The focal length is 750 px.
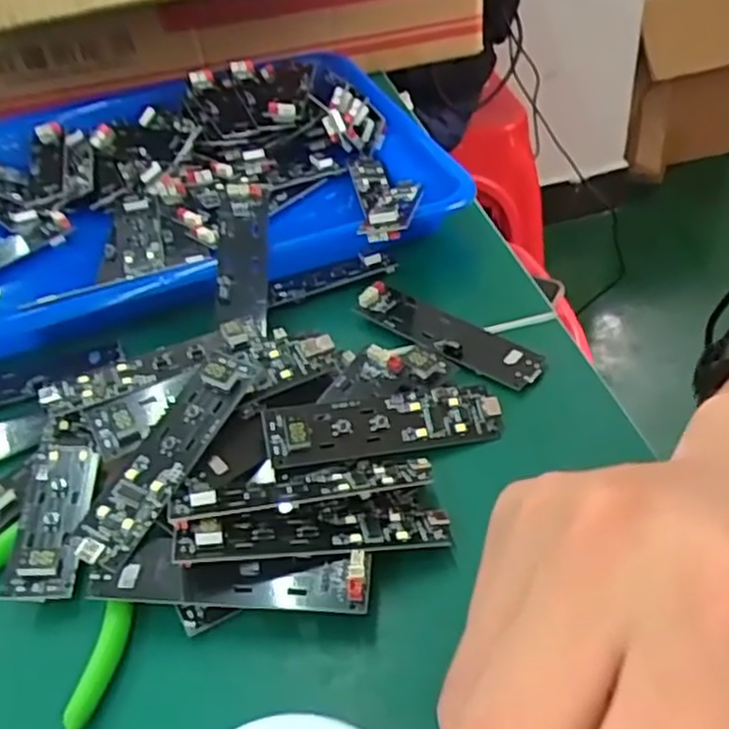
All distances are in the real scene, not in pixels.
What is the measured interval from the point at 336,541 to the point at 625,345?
1.257 m

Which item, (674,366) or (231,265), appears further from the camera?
(674,366)

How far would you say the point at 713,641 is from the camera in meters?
0.114

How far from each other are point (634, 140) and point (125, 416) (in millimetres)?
1696

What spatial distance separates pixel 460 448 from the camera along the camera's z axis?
0.969 ft

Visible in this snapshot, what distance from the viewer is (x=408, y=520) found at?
0.265 meters

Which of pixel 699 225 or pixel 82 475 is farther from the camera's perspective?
pixel 699 225

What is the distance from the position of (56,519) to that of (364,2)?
435 millimetres

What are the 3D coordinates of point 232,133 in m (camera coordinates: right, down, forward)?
(-0.079, -0.139, 0.452)

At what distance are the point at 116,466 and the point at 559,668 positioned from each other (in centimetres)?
19.1

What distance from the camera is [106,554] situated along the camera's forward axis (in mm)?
254

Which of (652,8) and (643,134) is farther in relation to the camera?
(643,134)

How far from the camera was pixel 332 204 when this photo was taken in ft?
1.541

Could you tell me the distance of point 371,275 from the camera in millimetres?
380

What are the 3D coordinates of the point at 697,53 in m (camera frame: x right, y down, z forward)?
(0.699, -0.654, 1.581)

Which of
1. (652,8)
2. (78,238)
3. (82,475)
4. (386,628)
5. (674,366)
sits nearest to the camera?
(386,628)

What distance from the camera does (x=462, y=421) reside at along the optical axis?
29.8 cm

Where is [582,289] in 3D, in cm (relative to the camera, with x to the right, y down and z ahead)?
(48.5, -16.7, 167.4)

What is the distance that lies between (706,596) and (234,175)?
0.393 meters

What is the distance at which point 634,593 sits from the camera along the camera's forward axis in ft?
0.417

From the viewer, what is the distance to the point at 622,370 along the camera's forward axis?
1.373 meters

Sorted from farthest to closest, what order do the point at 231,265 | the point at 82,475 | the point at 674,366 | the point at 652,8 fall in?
the point at 652,8, the point at 674,366, the point at 231,265, the point at 82,475

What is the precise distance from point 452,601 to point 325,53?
0.424 meters
